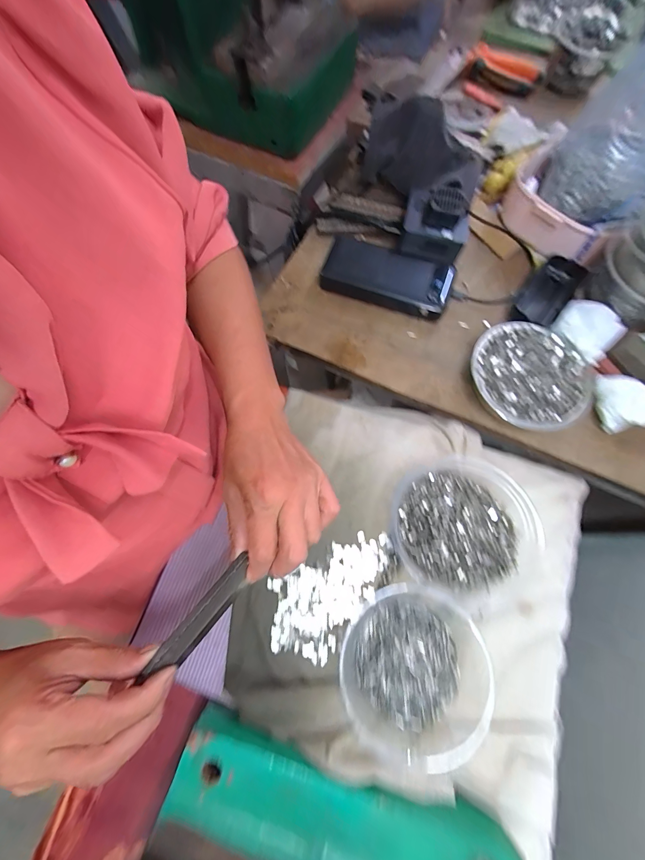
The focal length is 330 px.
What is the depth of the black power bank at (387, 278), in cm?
39.9
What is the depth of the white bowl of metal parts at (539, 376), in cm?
35.6
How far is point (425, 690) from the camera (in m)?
0.272
